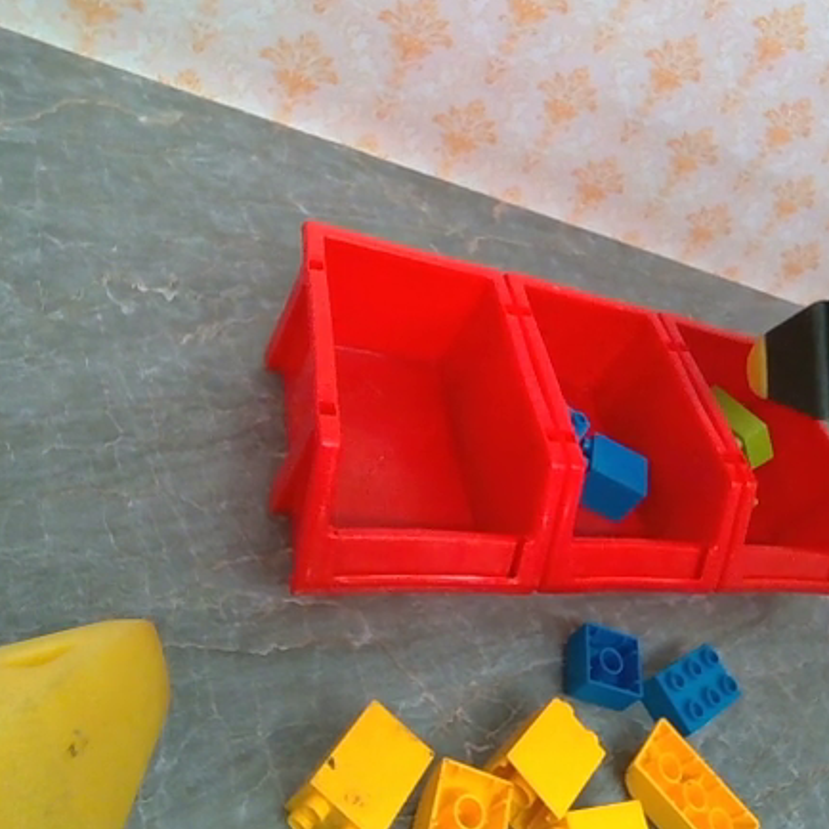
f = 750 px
<question>How wide is the blue lego at x=602, y=669, for grasping purposes? No need to be exact.</question>
<answer>4 cm</answer>
<question>Depth check: which is nearer the camera, the blue brick at x=616, y=480 or the blue lego at x=602, y=669?</question>
<answer>The blue lego</answer>
